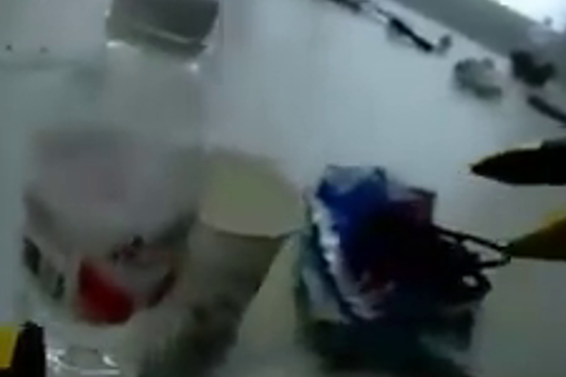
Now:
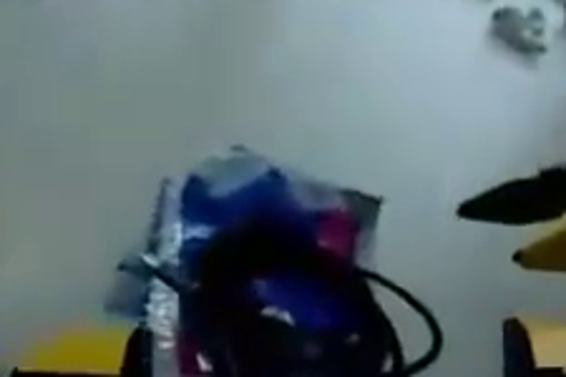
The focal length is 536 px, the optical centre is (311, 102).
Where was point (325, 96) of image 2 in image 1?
[360, 135]
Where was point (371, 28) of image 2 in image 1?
[369, 85]
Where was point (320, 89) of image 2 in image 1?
[355, 130]
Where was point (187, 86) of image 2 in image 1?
[270, 131]
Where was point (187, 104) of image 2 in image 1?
[276, 143]
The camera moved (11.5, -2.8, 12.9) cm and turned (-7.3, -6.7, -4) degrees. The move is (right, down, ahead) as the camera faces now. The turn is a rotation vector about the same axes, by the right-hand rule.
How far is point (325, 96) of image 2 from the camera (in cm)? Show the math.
Match in image 1: (360, 135)
Lens distortion: small
Without the rotation = (360, 135) rotated by (7.3, 6.7, 4) degrees = (424, 72)
Shift in x = 424 - 325 = 99 px
Pixels from centre = 424 - 311 = 113 px
Depth = (focal length * move right - pixels from centre * move ahead) / shift = (536 * 11.5 - 113 * 12.9) / 99 = (6164 - 1457.7) / 99 = 4706.3 / 99 = 47.5 cm
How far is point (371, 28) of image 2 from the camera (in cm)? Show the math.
Match in image 1: (369, 85)
Lens distortion: small
Without the rotation = (369, 85) rotated by (7.3, 6.7, 4) degrees = (438, 21)
Shift in x = 438 - 371 = 67 px
Pixels from centre = 438 - 311 = 127 px
Depth = (focal length * move right - pixels from centre * move ahead) / shift = (536 * 11.5 - 127 * 12.9) / 67 = (6164 - 1638.3) / 67 = 4525.7 / 67 = 67.5 cm
